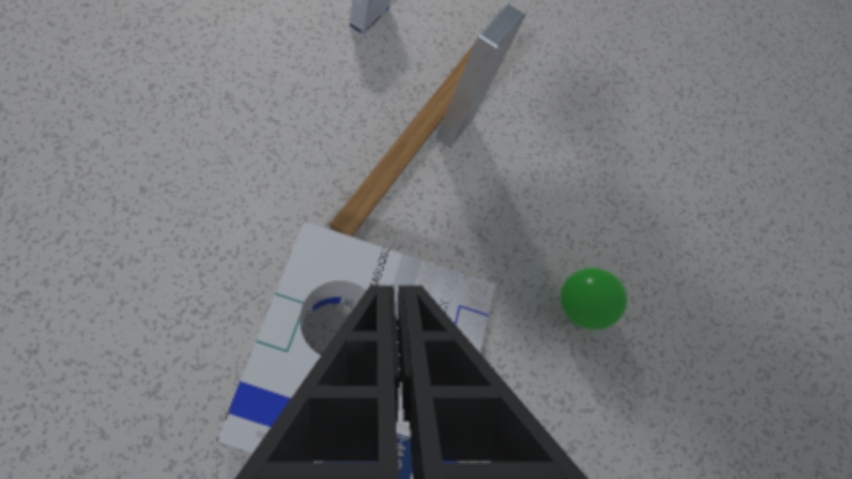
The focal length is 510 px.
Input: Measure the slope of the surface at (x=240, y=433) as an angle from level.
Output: Roughly 0°
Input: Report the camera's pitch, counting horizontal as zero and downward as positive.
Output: Roughly 64°
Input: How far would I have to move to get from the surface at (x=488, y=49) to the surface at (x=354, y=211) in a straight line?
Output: Roughly 13 cm
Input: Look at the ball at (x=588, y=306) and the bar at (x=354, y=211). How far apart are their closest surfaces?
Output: Roughly 13 cm
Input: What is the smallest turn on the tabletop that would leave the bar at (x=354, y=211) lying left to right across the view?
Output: Roughly 58°
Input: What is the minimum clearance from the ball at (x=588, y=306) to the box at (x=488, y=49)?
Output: Roughly 12 cm
